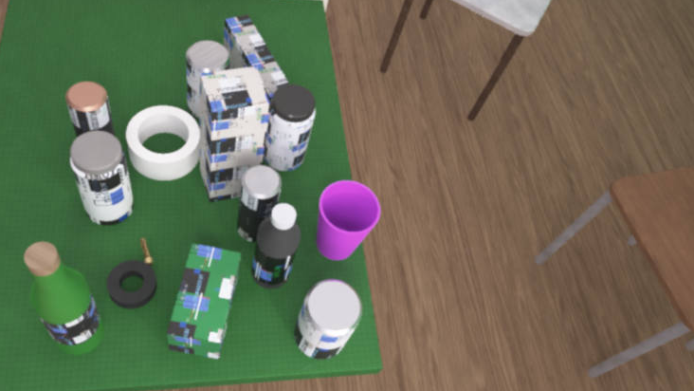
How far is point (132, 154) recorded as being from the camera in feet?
2.94

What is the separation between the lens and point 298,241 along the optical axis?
30.69 inches

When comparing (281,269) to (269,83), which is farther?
(269,83)

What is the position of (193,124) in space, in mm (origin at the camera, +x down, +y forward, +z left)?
(-109, 930, 237)

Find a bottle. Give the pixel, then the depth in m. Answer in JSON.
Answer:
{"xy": [276, 248], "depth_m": 0.764}

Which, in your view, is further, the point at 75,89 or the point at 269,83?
the point at 269,83

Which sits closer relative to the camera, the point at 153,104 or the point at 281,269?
the point at 281,269

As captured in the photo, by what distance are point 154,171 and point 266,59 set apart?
250 millimetres

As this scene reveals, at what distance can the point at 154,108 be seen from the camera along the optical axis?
93.0cm

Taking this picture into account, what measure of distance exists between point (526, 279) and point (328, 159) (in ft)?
3.90

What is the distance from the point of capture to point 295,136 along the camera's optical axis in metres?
0.89

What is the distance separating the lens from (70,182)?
889mm

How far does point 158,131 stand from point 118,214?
0.573ft

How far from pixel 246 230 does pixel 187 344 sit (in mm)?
185

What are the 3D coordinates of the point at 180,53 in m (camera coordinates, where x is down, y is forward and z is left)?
(-0.250, 1.062, 0.294)

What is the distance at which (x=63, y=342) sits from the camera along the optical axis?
722 millimetres

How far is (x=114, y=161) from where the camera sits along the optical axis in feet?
2.48

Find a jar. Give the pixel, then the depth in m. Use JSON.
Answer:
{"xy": [288, 127], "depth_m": 0.876}

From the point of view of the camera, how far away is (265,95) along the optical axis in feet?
2.53
